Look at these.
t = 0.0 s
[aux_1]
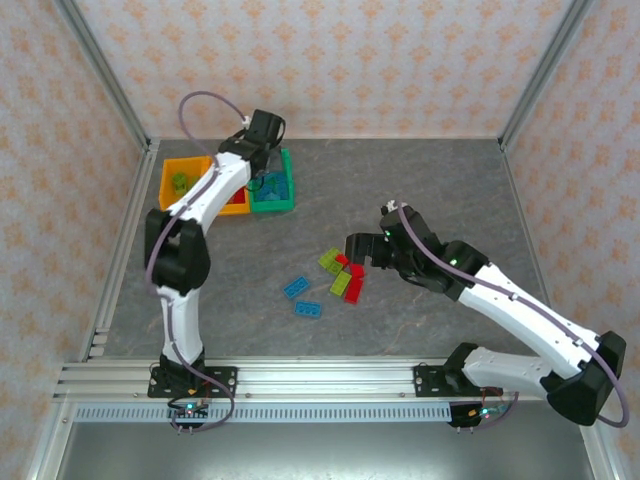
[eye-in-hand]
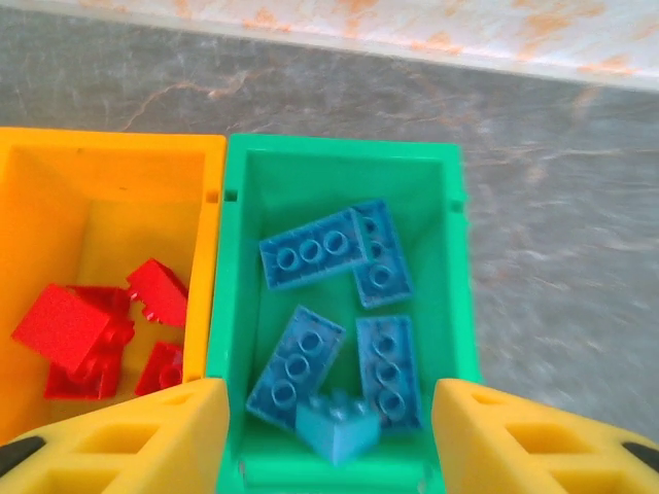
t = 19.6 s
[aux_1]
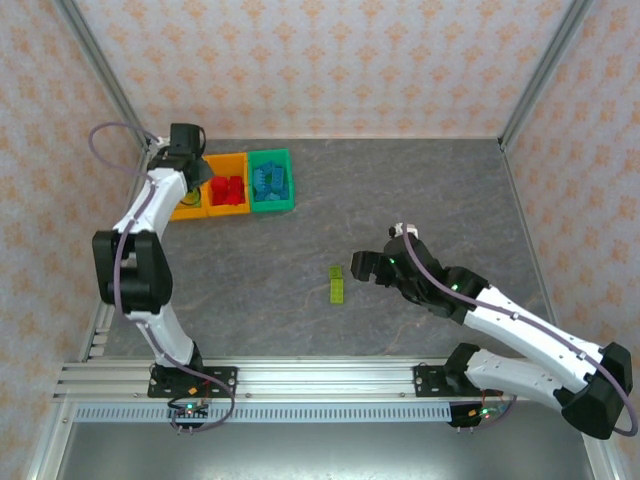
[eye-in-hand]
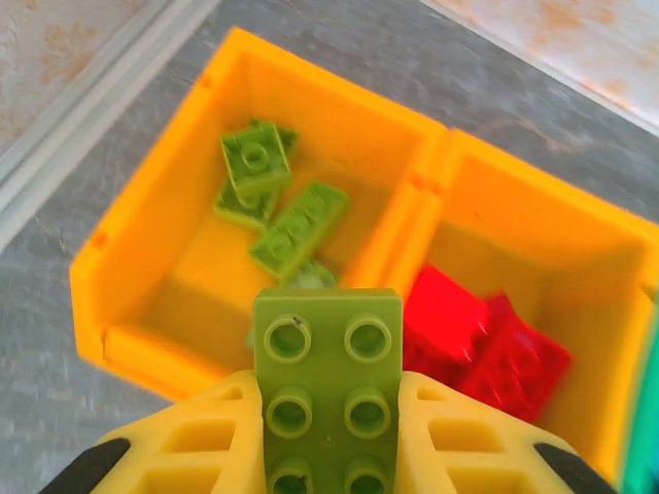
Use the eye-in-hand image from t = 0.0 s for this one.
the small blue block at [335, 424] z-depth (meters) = 0.198
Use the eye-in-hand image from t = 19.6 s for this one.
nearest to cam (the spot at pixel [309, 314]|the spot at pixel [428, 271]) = spot at pixel [309, 314]
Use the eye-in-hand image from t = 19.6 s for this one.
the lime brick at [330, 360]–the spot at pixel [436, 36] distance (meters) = 0.304
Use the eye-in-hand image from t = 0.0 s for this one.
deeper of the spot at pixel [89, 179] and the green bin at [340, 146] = spot at pixel [89, 179]
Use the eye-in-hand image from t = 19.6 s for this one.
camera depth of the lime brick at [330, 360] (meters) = 0.083
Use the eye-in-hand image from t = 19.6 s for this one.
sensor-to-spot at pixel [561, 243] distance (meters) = 0.227
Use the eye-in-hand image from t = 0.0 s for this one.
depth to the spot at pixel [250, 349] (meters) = 0.231
